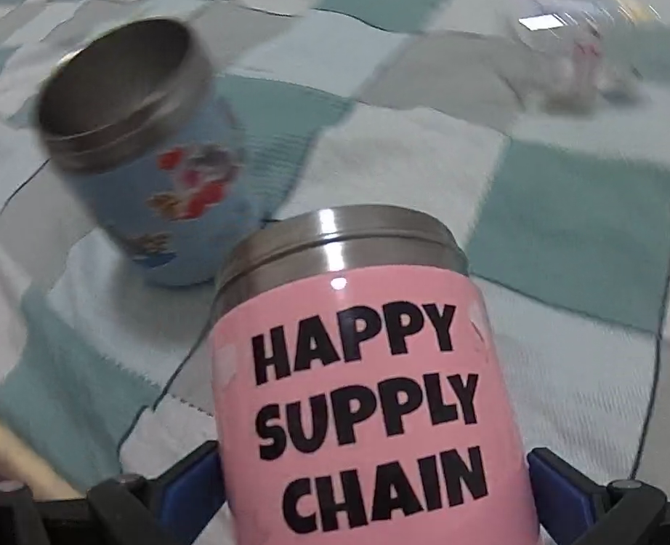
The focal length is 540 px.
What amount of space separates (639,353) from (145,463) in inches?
8.30

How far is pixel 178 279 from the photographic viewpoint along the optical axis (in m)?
0.257

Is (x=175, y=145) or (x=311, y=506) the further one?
(x=175, y=145)

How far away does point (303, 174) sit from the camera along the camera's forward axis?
11.49 inches

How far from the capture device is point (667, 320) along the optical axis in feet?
0.699

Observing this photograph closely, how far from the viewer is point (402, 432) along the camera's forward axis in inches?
3.69

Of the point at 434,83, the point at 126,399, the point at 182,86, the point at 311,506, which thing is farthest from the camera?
the point at 434,83

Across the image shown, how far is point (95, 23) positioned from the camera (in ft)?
1.504

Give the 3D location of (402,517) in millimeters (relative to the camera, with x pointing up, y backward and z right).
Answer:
(-42, -86, 11)

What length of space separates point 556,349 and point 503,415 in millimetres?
125

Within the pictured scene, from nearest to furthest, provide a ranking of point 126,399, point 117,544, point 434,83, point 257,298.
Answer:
1. point 117,544
2. point 257,298
3. point 126,399
4. point 434,83

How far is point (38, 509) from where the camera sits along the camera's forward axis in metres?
0.079

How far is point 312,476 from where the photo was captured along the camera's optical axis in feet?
0.303

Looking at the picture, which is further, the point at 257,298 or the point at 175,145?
the point at 175,145

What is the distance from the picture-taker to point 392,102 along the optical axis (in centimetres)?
32.1

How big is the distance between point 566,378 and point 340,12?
33.3 cm

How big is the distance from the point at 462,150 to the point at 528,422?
0.153m

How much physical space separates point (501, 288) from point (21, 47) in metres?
0.527

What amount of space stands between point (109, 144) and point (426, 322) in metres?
0.139

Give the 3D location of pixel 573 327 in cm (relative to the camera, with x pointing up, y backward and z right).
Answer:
(-2.3, -22.0, 10.4)

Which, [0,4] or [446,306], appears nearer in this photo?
[446,306]

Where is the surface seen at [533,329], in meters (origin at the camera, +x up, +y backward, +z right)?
(-0.024, -0.222, 0.086)

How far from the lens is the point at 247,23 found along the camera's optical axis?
16.00 inches
